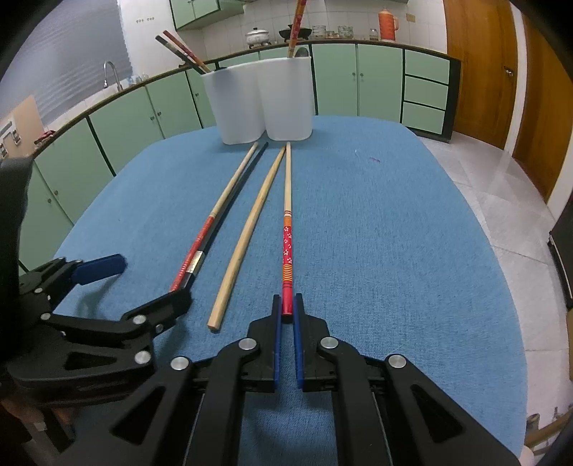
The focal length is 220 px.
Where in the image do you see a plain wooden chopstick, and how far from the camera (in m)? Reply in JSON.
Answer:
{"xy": [246, 229], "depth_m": 0.169}

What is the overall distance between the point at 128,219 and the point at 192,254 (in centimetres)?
14.3

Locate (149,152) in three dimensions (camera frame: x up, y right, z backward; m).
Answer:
(0.202, -0.302, -0.386)

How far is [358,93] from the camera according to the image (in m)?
1.385

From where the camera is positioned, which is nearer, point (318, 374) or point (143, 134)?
point (318, 374)

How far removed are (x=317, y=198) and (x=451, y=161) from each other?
61.88 inches

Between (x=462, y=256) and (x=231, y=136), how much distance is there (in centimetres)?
32.1

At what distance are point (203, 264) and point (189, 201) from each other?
0.308 feet

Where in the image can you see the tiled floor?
(501, 200)

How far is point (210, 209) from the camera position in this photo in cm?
20.0

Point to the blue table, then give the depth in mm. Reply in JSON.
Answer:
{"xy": [394, 233], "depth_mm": 153}

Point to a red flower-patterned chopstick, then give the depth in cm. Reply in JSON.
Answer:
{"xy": [287, 244], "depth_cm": 15.4}

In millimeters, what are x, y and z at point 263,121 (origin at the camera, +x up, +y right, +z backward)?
(181, -34, -288)

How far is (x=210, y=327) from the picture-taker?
11.8cm

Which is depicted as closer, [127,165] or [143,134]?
[127,165]

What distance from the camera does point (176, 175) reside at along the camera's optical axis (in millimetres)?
269

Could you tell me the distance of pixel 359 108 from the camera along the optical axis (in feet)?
4.886

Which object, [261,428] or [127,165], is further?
[127,165]

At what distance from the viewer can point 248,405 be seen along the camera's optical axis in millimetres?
90

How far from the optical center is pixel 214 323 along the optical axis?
4.65 inches

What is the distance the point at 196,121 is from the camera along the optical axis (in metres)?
1.582
